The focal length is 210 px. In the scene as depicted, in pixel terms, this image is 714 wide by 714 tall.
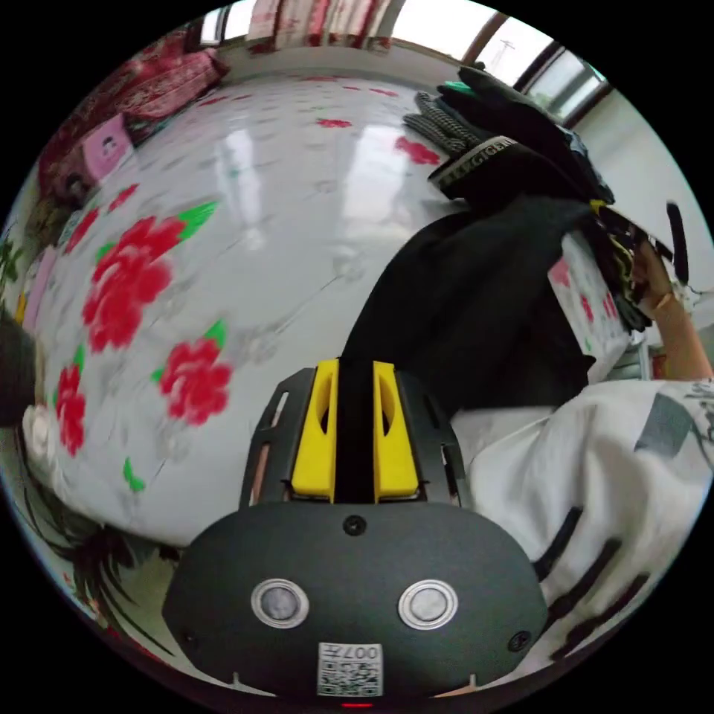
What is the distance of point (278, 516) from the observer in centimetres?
4.6

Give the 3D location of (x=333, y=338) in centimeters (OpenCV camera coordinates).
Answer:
(-2.5, -2.4, 20.3)

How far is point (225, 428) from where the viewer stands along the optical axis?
0.546ft

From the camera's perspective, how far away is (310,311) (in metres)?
0.20

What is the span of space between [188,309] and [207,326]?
37 millimetres

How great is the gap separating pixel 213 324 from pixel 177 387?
0.07 m

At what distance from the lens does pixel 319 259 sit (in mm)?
216

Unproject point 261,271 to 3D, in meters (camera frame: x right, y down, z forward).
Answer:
(-0.107, -0.101, 0.202)

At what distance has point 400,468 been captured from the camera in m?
0.07

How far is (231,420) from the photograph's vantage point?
0.17m

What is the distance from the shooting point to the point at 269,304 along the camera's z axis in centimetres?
19.7

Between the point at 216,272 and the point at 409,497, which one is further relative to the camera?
the point at 216,272

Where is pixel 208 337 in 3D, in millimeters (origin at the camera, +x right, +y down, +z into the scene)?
(-153, -26, 180)

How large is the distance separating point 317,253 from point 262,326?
10.3 centimetres

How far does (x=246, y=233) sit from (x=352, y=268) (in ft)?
0.47

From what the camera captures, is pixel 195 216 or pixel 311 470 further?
pixel 195 216

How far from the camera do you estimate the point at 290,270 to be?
0.21 metres

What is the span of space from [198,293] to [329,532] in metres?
0.25

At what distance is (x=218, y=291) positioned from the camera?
0.19 m

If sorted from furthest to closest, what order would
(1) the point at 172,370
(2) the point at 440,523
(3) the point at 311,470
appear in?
1. (1) the point at 172,370
2. (3) the point at 311,470
3. (2) the point at 440,523

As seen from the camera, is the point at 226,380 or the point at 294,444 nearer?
the point at 294,444

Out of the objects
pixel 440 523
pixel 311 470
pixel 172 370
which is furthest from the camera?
pixel 172 370

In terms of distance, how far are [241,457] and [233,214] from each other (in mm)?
296
